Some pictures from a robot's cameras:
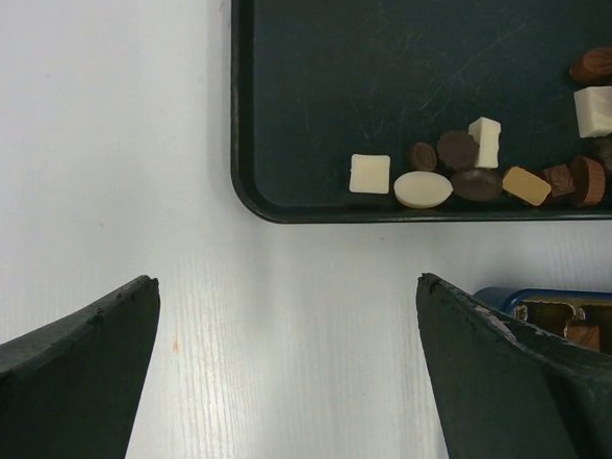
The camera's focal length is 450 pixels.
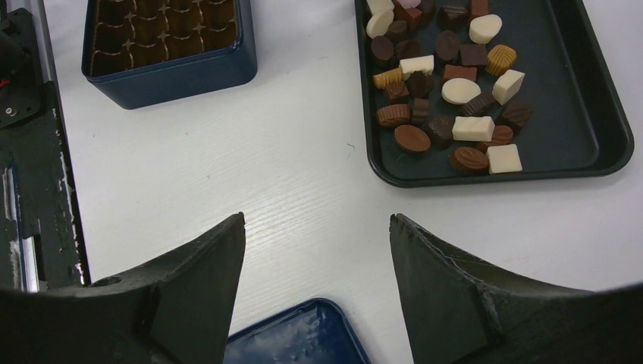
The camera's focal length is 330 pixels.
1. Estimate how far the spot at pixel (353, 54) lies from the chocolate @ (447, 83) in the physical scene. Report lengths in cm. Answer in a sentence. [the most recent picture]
From the chocolate @ (447, 83) to the spot at pixel (353, 54) it is 11.7 cm.
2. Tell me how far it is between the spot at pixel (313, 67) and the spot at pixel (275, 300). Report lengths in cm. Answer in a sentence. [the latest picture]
The distance of the spot at pixel (313, 67) from the spot at pixel (275, 300) is about 26.4 cm.
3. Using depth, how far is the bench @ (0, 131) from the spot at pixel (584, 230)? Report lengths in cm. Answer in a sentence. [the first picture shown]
distance from the bench @ (0, 131) to the spot at pixel (584, 230) is roughly 44.4 cm
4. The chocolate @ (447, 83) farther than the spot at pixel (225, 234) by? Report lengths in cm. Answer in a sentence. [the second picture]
The depth gap between the spot at pixel (225, 234) and the farther chocolate @ (447, 83) is 22.4 cm.
